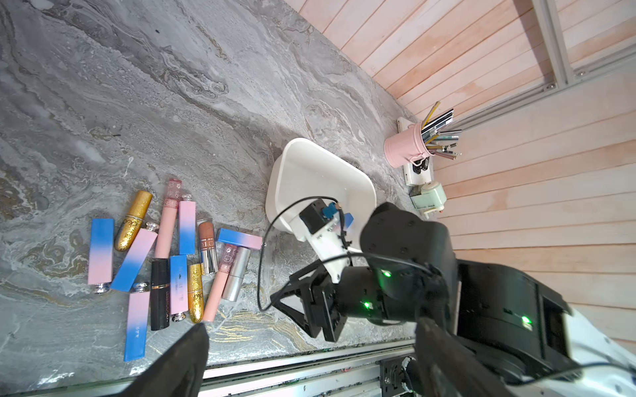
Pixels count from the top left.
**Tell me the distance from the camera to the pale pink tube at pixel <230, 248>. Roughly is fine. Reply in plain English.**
The estimated depth of the pale pink tube at pixel <230, 248> from the camera is 0.34m.

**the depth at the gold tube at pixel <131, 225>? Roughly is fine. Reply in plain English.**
The distance between the lens and the gold tube at pixel <131, 225> is 0.27m.

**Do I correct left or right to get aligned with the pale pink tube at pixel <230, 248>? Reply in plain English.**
Horizontally, the pale pink tube at pixel <230, 248> is offset from the gripper to the left.

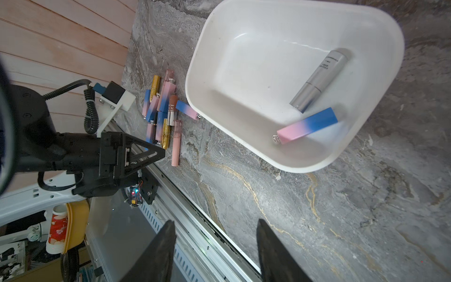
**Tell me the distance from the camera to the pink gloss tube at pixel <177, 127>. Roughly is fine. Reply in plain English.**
The estimated depth of the pink gloss tube at pixel <177, 127> from the camera is 0.37m.

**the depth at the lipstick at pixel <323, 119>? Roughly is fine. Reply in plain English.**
The distance between the lens and the lipstick at pixel <323, 119> is 0.20m.

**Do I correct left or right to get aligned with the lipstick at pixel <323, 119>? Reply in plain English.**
Horizontally, the lipstick at pixel <323, 119> is offset from the gripper to the right.

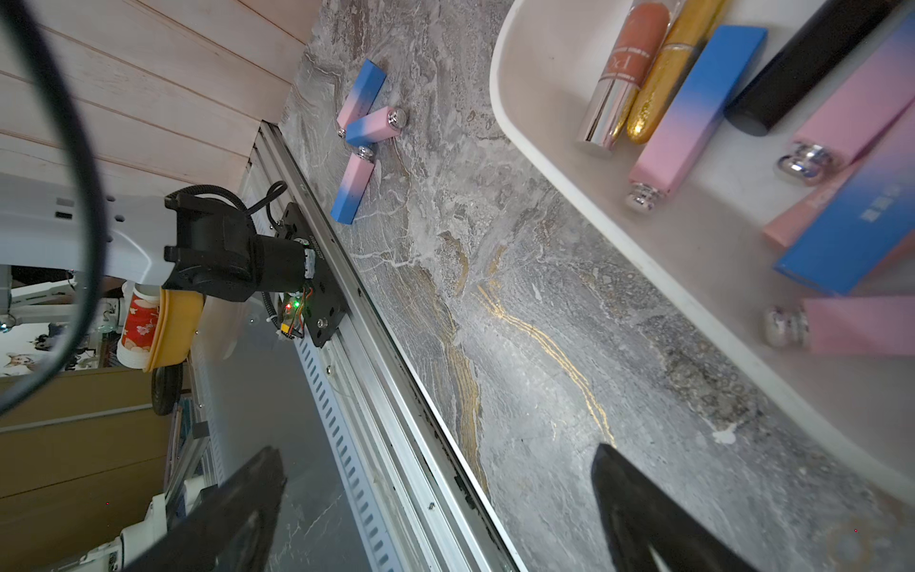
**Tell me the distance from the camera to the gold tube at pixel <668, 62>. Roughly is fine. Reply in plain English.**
The estimated depth of the gold tube at pixel <668, 62> from the camera is 0.16m.

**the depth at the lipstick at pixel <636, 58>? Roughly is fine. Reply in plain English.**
The distance between the lens and the lipstick at pixel <636, 58> is 0.16m.

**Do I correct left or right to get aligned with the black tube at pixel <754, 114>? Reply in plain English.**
Horizontally, the black tube at pixel <754, 114> is offset from the gripper to the right.

